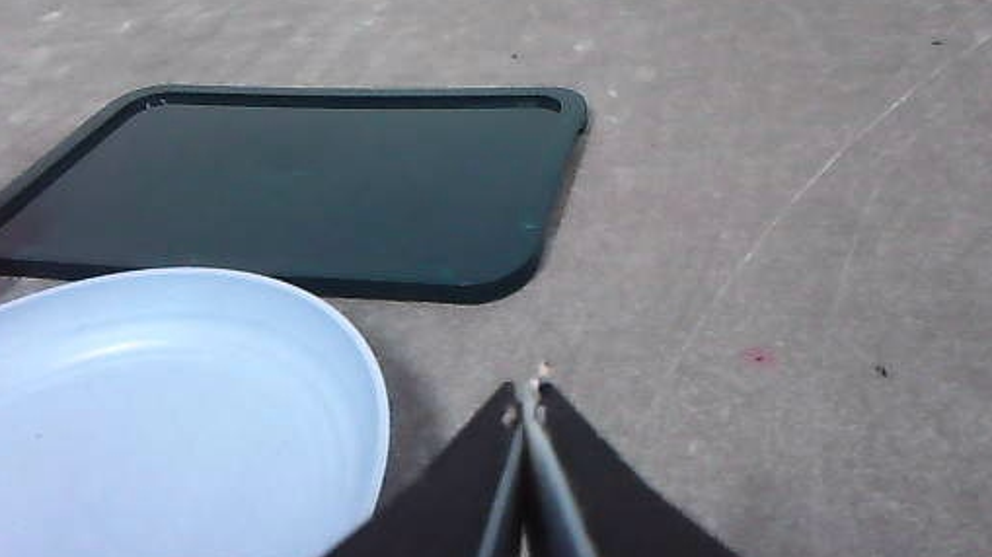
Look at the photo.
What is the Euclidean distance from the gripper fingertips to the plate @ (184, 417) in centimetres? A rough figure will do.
21
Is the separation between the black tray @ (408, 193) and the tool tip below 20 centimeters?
No.
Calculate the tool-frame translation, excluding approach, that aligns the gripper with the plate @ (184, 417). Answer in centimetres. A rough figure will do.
left by 12 and down by 9
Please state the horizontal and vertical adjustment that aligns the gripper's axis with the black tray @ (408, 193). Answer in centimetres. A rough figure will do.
left by 5 and down by 5
